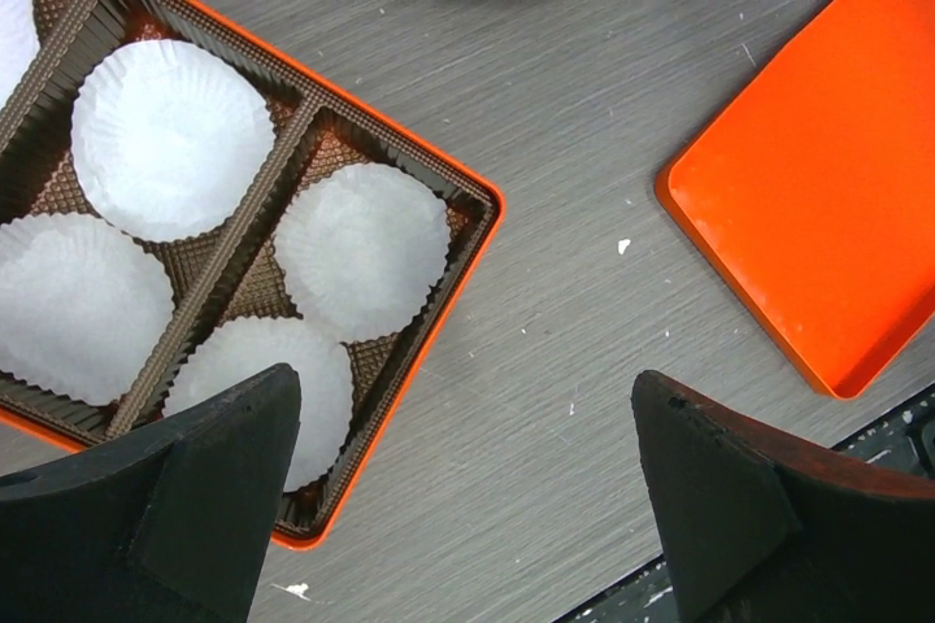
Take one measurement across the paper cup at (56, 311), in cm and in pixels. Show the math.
Actual size ≈ 8.4 cm
Endpoints: (26, 380), (98, 219)
Size in pixels = √((98 − 26)² + (380 − 219)²) = 176 px
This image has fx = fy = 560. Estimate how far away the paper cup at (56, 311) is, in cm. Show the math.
Distance from the camera = focal length × actual size ÷ size in pixels = 560 × 8.4 ÷ 176 = 26.7 cm
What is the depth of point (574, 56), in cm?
34.0
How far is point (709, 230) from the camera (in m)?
0.360
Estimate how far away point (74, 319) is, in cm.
28.1
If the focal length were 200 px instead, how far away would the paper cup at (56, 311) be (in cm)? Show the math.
Distance from the camera = focal length × actual size ÷ size in pixels = 200 × 8.4 ÷ 176 = 9.5 cm
